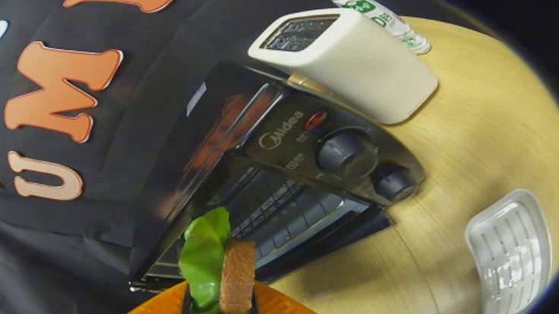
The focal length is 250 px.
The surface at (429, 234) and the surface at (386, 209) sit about 0.06 m from each other.
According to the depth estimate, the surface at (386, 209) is 0.24 m from the camera.
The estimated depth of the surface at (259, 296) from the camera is 0.10 m.
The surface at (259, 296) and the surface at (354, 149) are 0.10 m apart.
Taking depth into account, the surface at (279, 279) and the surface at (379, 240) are 0.15 m apart.
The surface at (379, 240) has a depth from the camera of 0.23 m.
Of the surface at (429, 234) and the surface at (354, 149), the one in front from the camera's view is the surface at (354, 149).
